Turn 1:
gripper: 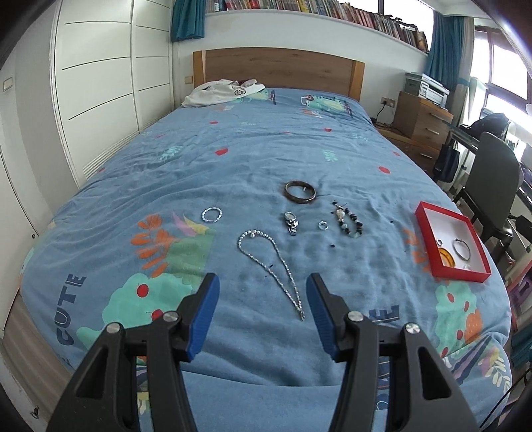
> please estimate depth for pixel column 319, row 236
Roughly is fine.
About 36 cm.
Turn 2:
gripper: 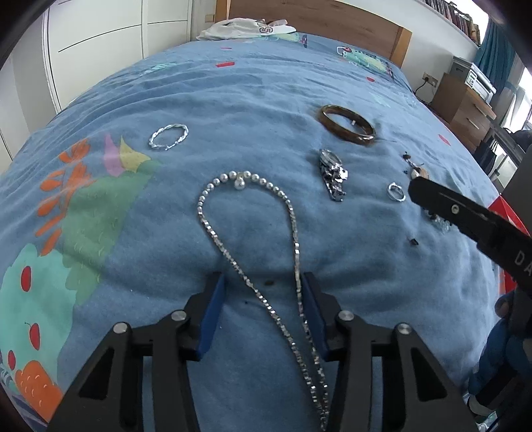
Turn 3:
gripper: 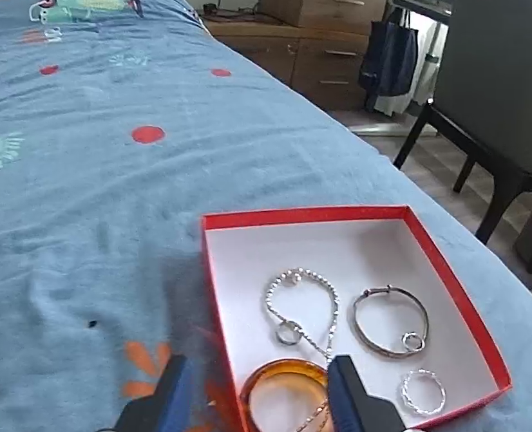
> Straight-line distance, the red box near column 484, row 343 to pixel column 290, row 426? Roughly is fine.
About 17 cm.
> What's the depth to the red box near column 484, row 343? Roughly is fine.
About 27 cm.
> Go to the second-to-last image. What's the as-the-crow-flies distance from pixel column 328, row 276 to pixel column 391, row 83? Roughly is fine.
About 108 cm.
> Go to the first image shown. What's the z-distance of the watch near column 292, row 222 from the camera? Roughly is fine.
About 39 cm.
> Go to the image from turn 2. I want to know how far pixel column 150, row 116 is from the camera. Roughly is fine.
About 18 cm.
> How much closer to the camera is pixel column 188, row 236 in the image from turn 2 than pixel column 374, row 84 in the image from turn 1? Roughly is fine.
130 cm.
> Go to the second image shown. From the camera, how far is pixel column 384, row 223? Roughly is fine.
About 14 cm.
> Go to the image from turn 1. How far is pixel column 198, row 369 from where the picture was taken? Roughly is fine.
About 19 cm.
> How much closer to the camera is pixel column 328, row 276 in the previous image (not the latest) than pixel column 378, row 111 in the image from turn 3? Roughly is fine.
191 cm.
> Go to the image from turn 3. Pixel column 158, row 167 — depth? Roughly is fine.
About 44 cm.
